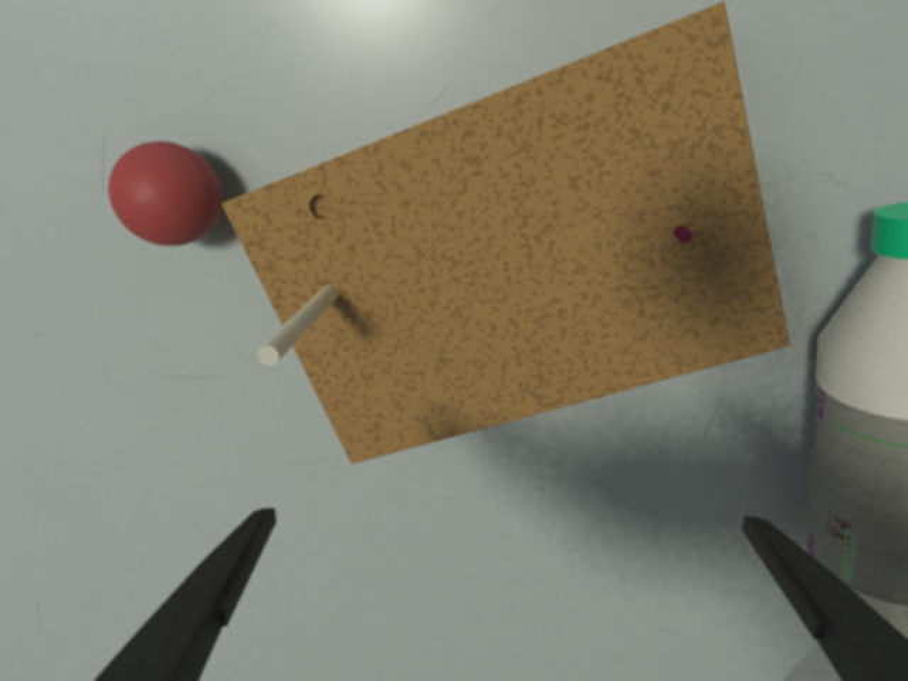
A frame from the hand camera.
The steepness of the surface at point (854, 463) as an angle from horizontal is 56 deg.
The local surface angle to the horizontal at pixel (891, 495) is 32 deg.
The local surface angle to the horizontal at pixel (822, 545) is 77 deg.
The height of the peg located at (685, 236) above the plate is 6 mm.
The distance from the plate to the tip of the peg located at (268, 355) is 58 mm.
